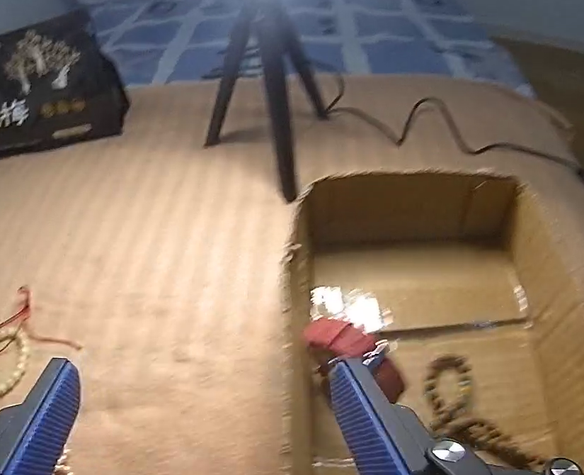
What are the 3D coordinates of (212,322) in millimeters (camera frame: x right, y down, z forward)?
(-54, 59, 292)

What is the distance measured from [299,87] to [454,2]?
0.575 meters

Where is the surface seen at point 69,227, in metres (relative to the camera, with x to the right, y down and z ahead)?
(-0.203, -0.010, 0.365)

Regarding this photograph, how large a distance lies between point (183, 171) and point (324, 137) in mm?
147

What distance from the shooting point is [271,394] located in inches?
10.01

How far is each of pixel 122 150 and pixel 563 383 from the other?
0.457 metres

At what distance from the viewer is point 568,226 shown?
34.4 cm

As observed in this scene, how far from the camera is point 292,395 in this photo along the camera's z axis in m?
0.194

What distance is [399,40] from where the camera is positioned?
0.642 metres

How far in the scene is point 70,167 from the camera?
1.415 ft

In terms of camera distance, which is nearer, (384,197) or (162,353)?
(162,353)

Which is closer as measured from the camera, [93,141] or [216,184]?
[216,184]

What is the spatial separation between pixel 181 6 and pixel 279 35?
0.639 meters

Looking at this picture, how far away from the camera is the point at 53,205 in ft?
1.271

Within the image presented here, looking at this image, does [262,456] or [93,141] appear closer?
[262,456]

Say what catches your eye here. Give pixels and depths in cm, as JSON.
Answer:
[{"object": "cardboard box", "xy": [410, 193], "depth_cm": 30.1}, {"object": "tripod", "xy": [272, 76], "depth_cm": 34.1}, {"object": "red pouch", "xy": [346, 339], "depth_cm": 21.2}]

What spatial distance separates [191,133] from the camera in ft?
1.496

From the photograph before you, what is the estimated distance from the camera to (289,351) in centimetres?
20.7
